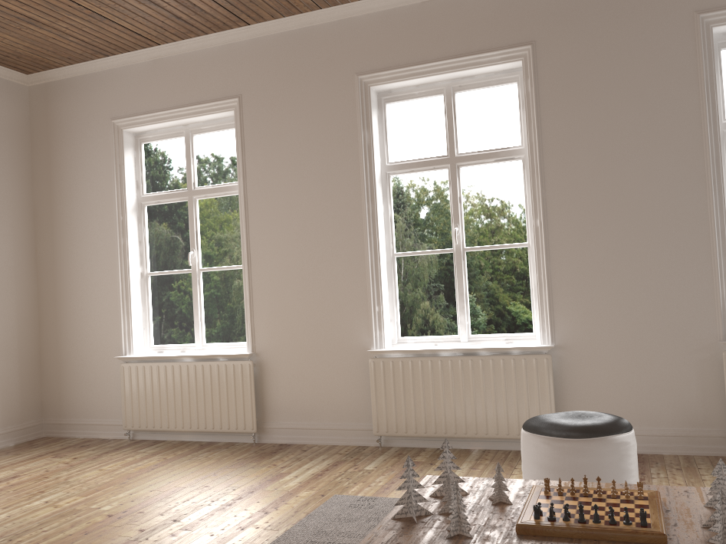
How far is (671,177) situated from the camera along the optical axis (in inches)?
160

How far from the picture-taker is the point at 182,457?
4.70 m

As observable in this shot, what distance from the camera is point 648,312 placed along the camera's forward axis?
4.11 m

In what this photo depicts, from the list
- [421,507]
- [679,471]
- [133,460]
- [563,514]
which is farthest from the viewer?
[133,460]

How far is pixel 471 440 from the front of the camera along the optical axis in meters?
4.48

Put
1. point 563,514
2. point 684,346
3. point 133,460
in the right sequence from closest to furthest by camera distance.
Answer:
point 563,514
point 684,346
point 133,460

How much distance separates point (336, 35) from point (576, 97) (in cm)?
174

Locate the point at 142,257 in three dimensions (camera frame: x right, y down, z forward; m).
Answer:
(-1.83, -0.12, 5.67)

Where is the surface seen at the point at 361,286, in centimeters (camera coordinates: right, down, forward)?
(-1, 10, 478)

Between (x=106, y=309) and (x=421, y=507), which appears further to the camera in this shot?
(x=106, y=309)

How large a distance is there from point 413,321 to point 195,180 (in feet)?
7.03

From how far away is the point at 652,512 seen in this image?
6.94 ft

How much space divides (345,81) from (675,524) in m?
3.64

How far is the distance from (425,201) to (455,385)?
1307 mm

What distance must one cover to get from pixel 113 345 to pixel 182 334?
0.57 meters

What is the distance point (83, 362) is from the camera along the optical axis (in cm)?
566

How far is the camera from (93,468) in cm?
454

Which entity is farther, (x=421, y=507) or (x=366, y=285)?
(x=366, y=285)

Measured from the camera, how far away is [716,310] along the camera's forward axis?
397 cm

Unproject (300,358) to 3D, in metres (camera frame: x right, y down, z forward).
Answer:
(-0.46, 0.63, 4.95)

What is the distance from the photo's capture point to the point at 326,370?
4.87 m

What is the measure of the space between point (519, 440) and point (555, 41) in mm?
2559

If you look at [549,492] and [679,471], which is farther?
[679,471]
